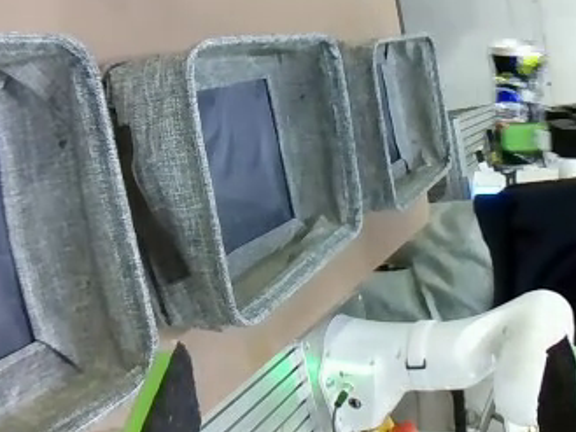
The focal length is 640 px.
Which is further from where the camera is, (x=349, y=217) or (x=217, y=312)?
(x=349, y=217)

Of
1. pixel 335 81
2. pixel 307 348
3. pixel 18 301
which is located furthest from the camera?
pixel 307 348

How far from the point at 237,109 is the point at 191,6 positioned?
0.113 meters

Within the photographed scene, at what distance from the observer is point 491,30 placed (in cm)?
339.0

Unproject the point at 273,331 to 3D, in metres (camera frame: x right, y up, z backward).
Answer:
(-0.015, -0.122, -0.666)

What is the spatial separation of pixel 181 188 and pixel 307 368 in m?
0.610

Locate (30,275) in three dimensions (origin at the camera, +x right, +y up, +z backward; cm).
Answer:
(-17.2, -4.0, -40.2)

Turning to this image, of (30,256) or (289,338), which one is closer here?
(30,256)

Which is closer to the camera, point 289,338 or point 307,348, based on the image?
point 289,338

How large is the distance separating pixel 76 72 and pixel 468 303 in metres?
0.939

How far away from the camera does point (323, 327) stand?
103.5 centimetres

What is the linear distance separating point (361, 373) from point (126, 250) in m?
0.674

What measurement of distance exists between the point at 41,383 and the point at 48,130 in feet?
0.556

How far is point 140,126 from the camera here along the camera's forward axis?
45.1cm

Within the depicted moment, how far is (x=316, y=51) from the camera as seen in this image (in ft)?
2.191

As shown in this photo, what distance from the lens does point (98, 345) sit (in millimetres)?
420

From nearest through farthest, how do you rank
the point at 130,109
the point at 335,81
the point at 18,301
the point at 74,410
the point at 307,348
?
the point at 74,410 → the point at 18,301 → the point at 130,109 → the point at 335,81 → the point at 307,348

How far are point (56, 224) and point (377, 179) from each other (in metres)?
0.452

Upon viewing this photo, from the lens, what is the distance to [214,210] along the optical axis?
447mm

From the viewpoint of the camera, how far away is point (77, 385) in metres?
0.396

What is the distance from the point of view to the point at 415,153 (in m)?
1.030

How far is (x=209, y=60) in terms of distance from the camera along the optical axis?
0.578 meters

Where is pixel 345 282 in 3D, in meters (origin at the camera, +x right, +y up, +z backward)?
(0.075, -0.087, -0.823)
